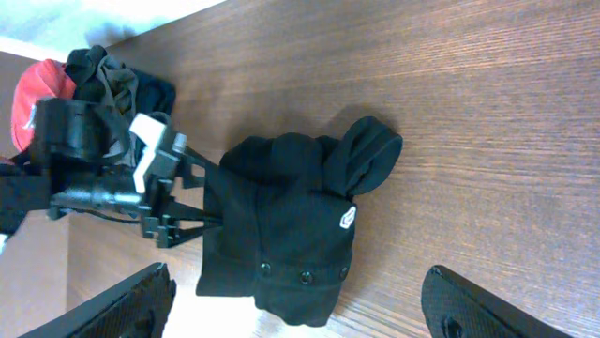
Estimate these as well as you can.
would 10 cm of forward travel leave the gripper short of the black garment @ (x=286, y=181) -> yes
Left or right: which way must the jaws travel to line up with the black garment @ (x=286, y=181)? -> left
